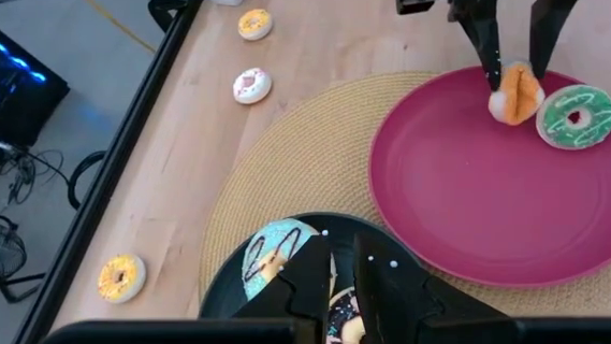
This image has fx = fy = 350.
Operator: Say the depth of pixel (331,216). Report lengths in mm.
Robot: 288 mm.
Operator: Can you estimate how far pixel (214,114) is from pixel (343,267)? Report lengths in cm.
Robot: 25.9 cm.
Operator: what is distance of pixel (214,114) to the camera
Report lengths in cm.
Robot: 43.9 cm.
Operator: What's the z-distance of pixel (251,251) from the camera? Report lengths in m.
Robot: 0.285 m.
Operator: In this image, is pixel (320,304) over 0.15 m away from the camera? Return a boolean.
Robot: False
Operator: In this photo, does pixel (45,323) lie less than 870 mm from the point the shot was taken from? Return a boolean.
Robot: True
